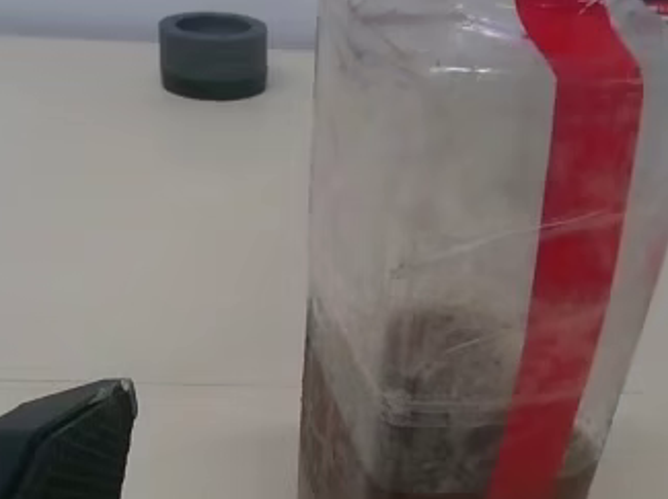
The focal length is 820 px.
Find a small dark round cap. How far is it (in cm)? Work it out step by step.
Pixel: (212, 52)
Edge pixels: (161, 56), (266, 56)
Span in the image = 266 - 161 = 105 px
Physical span: about 6.3 cm
Distance = focal length * physical span / span in the image = 820 * 6.3 / 105 = 49.2 cm
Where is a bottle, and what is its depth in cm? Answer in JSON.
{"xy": [514, 113], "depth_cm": 10.0}
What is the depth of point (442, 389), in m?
0.122
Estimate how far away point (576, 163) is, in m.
0.104
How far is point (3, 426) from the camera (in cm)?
8.0
